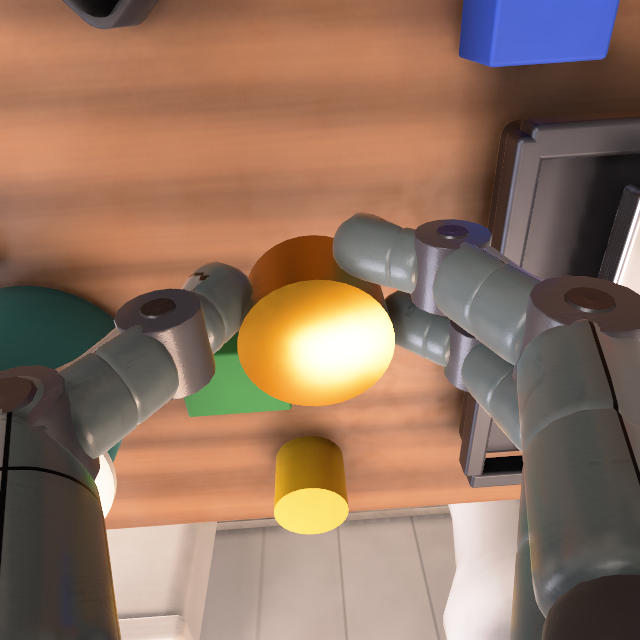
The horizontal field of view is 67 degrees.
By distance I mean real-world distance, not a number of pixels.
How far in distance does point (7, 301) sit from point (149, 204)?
0.335 ft

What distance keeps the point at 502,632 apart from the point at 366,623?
907 mm

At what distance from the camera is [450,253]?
3.79 inches

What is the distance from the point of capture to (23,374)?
0.280 feet

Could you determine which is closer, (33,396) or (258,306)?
(33,396)

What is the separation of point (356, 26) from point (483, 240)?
7.29 inches

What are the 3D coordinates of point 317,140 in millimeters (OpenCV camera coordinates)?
(-1, -98, 261)

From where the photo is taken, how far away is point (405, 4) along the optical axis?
229mm

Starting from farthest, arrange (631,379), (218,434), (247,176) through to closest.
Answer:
1. (218,434)
2. (247,176)
3. (631,379)

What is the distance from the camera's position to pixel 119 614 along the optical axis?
1.01 metres

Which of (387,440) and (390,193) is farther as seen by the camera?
(387,440)

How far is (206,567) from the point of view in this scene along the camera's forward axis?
1244 mm

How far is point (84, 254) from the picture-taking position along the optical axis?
0.29 m

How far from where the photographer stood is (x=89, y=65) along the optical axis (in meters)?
0.24

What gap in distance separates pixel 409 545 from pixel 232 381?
1.47 meters

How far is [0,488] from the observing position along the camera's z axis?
63 mm

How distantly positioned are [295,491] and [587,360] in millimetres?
310

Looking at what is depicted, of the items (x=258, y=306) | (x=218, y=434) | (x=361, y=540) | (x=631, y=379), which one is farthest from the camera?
(x=361, y=540)

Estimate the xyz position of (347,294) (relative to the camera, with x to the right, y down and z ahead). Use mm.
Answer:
(6, -6, 113)

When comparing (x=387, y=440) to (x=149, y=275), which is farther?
(x=387, y=440)

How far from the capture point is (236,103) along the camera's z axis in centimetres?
24.9

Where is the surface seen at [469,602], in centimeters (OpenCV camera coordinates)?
(20.4, 38.6, 65.6)

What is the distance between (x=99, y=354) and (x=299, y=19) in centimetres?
20.8
